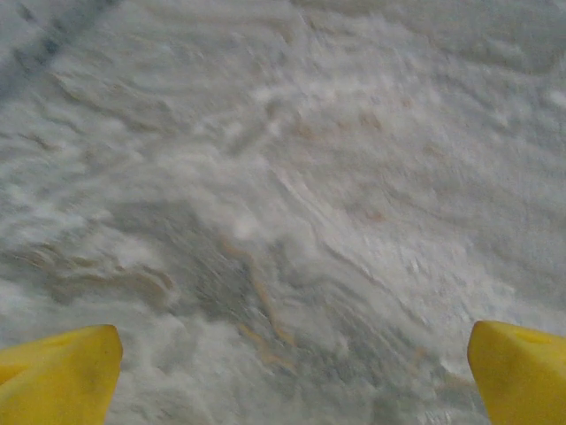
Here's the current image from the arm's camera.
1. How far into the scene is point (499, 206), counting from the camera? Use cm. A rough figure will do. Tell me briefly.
18 centimetres, roughly.
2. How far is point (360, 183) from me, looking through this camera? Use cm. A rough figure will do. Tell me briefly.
Approximately 19 centimetres.
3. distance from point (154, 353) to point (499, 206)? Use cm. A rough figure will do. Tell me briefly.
Approximately 18 centimetres.
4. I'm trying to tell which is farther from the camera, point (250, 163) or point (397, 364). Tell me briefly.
I'd go with point (250, 163).
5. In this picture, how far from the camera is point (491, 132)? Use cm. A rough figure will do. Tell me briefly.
22 centimetres, roughly.
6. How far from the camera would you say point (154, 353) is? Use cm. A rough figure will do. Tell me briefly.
Roughly 14 centimetres.
